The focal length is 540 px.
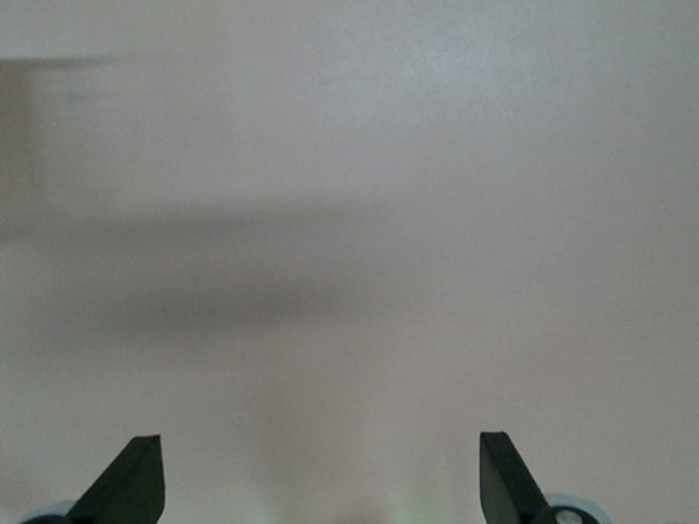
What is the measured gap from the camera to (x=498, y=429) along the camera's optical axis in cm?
67.8

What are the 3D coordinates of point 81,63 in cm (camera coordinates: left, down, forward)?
(29.2, -21.7, 57.7)

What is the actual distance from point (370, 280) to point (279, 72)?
0.255m

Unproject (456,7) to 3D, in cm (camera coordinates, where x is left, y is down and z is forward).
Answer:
(-11.3, -26.8, 55.2)

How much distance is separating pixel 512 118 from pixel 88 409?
2.050 ft

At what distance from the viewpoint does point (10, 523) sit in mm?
734

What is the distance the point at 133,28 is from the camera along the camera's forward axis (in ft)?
1.858

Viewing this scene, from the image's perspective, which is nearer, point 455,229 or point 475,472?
point 455,229

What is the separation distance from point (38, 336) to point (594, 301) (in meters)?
0.674

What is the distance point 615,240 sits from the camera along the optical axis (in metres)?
0.611

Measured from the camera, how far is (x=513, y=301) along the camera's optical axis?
0.633m

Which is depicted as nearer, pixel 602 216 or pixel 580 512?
pixel 580 512

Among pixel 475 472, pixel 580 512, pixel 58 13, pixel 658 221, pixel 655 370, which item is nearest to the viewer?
pixel 580 512

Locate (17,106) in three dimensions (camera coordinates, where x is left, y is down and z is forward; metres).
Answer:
(0.368, -0.173, 0.591)

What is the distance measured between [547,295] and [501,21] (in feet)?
1.025

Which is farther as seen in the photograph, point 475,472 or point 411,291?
point 475,472

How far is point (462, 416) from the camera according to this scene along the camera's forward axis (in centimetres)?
67.5

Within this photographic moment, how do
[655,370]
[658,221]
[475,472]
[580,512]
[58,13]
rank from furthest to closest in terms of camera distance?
1. [475,472]
2. [655,370]
3. [658,221]
4. [58,13]
5. [580,512]

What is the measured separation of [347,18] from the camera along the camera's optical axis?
1.832 ft

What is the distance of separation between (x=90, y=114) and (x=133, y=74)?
0.221 ft

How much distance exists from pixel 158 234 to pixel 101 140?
0.399 feet

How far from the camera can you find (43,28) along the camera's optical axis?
568 millimetres

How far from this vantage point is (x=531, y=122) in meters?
0.580
